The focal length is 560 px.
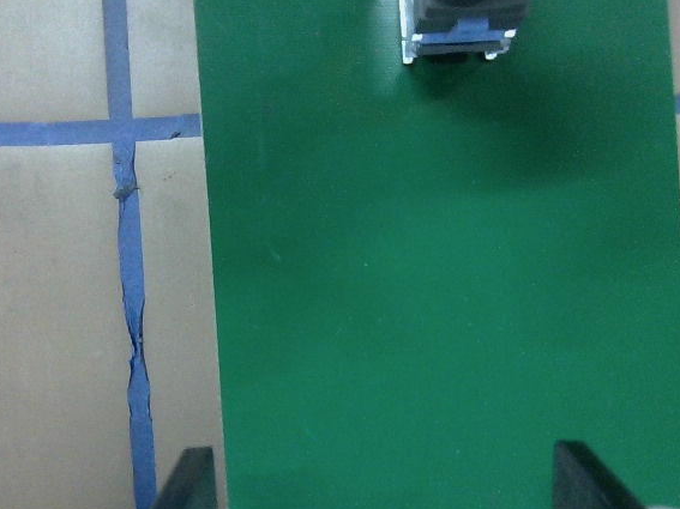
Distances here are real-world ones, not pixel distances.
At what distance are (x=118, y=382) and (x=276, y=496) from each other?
0.346ft

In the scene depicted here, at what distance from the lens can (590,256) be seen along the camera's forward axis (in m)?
0.175

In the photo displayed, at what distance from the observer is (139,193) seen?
0.792 ft

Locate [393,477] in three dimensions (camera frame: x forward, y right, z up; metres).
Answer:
(0.174, 0.017, -0.070)

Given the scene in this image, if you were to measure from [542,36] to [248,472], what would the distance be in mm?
164

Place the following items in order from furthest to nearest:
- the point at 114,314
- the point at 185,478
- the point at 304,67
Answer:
1. the point at 114,314
2. the point at 304,67
3. the point at 185,478

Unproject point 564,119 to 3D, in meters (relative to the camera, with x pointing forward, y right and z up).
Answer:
(0.175, 0.070, 0.043)

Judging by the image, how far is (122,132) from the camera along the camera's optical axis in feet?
0.790

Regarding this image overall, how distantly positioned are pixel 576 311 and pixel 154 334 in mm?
170

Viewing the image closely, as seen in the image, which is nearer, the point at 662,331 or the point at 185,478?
the point at 185,478

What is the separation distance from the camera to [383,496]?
174 millimetres

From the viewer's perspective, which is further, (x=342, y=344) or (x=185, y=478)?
(x=342, y=344)

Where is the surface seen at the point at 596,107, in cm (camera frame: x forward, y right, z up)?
(17.6, 8.1, 4.6)

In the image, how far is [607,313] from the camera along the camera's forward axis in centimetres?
17.5

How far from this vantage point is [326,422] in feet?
0.567

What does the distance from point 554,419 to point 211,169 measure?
0.132 meters

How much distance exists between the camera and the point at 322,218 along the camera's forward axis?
172 mm

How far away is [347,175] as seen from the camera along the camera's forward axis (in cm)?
17.3

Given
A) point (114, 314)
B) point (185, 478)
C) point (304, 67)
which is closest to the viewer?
point (185, 478)

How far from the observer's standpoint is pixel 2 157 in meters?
0.239

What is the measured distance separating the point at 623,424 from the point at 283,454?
0.351 feet

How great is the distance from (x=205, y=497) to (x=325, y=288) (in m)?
0.067
